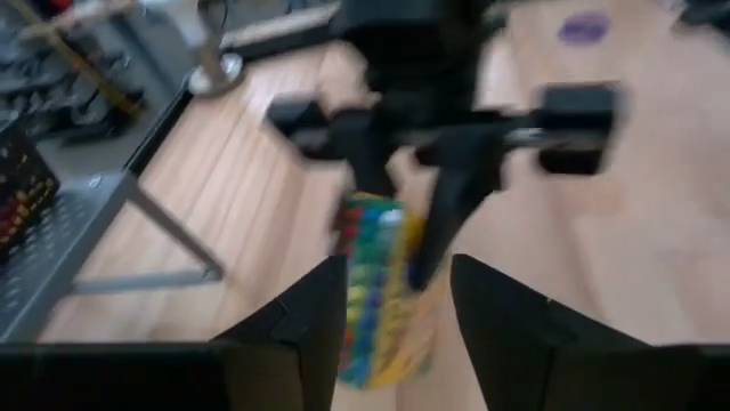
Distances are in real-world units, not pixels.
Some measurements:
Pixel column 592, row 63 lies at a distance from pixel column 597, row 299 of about 299 mm.
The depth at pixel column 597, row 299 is 249 mm.
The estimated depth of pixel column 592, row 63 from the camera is 416 mm.
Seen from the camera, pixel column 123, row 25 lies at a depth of 2278 mm.
